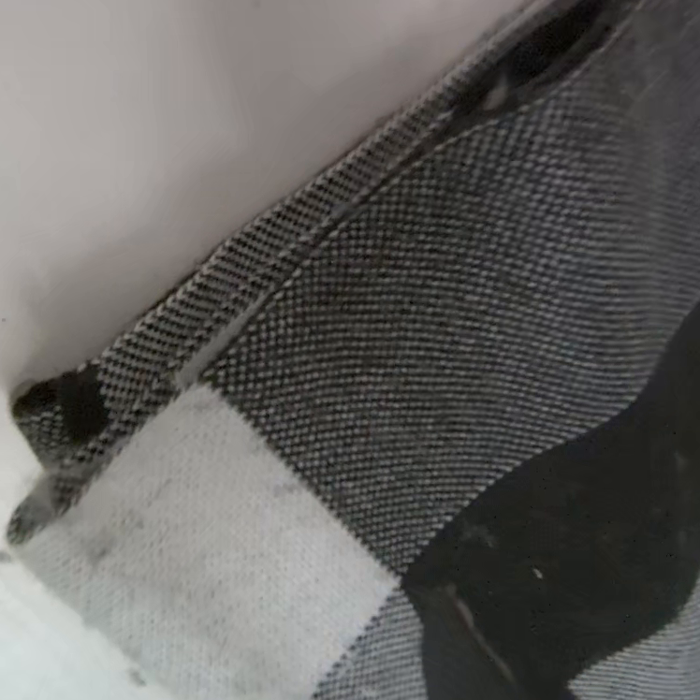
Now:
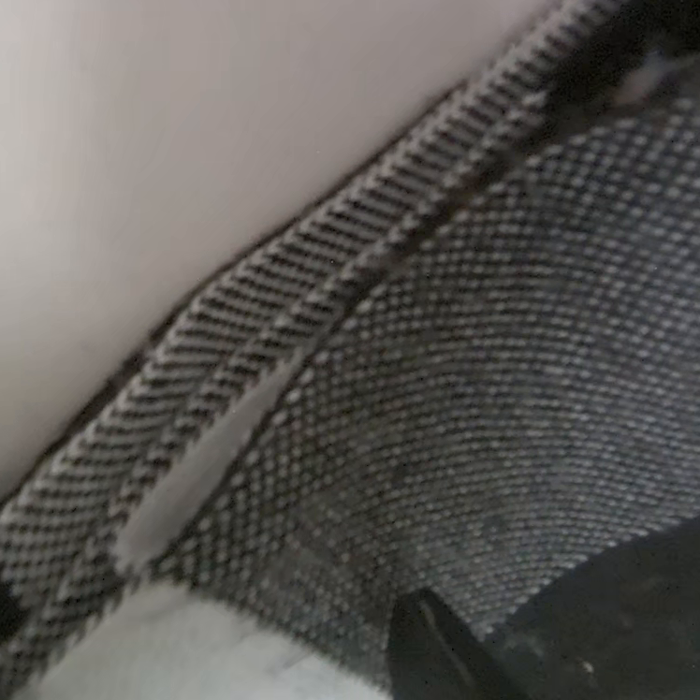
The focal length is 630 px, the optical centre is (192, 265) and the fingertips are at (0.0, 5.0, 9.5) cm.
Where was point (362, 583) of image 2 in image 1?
[343, 445]
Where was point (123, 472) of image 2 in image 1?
[177, 342]
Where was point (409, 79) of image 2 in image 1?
[366, 107]
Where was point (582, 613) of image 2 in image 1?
[524, 516]
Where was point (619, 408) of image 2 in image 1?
[523, 330]
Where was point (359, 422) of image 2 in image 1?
[333, 313]
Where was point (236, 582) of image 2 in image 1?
[251, 400]
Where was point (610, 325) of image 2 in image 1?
[506, 263]
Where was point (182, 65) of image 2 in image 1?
[223, 95]
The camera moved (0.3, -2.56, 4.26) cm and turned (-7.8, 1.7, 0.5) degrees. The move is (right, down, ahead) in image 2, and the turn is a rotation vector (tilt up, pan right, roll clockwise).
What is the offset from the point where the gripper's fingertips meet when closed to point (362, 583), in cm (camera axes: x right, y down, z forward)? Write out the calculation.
Match in image 1: (343, 445)
Lens distortion: small
Corrected for the turn = (343, 445) rotated by (7.8, -1.7, -0.5) degrees = (320, 353)
Parallax in y = 353 - 583 = -230 px
Pixels from centre = 353 - 265 = 88 px
Depth = (focal length · move down - pixels from centre · move ahead) / parallax = (630 · (-2.56) - 88 · 4.26) / (-230) = (-1612.8 - 374.88) / (-230) = -1987.68 / (-230) = 8.6 cm
Right of the camera ≈ 2.3 cm
Down from the camera ≈ 4.1 cm
Offset = (right, down, depth) - fingertips = (2.3, 4.1, 8.6) - (0.0, 5.0, 9.5) = (2.3, -0.9, -0.9) cm
Between the fingers? maybe
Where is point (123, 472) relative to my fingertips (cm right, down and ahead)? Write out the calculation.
Match in image 1: (177, 342)
Lens distortion: small
Corrected for the turn = (177, 342) rotated by (7.8, -1.7, -0.5) degrees = (159, 256)
Parallax in y = 256 - 472 = -216 px
Pixels from centre = 256 - 265 = -9 px
Depth = (focal length · move down - pixels from centre · move ahead) / parallax = (630 · (-2.56) - (-9) · 4.26) / (-216) = (-1612.8 - (-38.34)) / (-216) = -1574.46 / (-216) = 7.3 cm
Right of the camera ≈ -0.8 cm
Down from the camera ≈ 2.2 cm
Offset = (right, down, depth) - fingertips = (-0.8, 2.2, 7.3) - (0.0, 5.0, 9.5) = (-0.8, -2.8, -2.2) cm
Between the fingers? no
